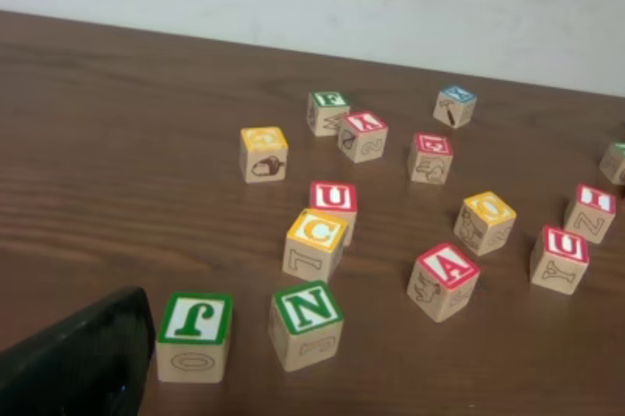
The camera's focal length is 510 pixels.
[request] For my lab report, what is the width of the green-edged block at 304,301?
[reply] 2.7 centimetres
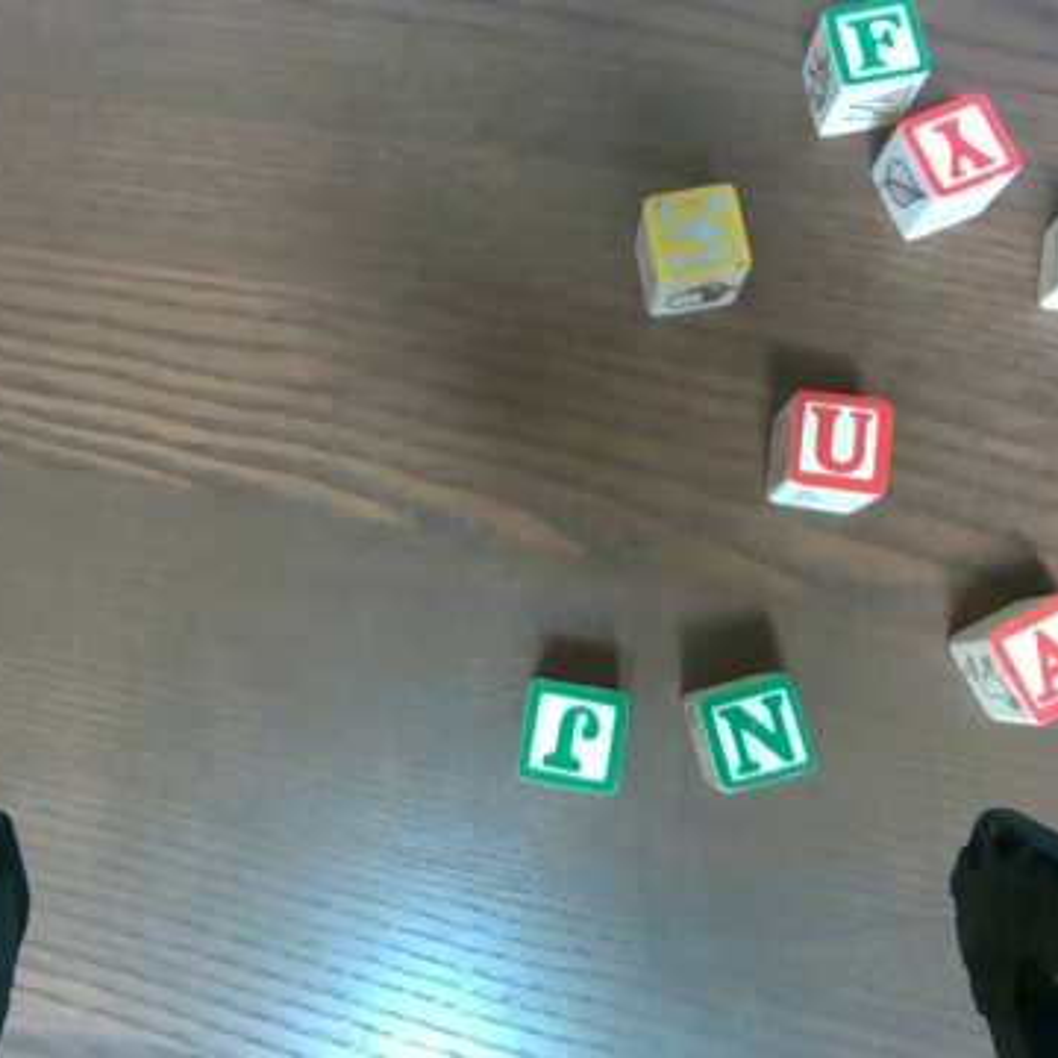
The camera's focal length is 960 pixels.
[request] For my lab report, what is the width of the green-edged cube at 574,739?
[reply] 3.1 centimetres
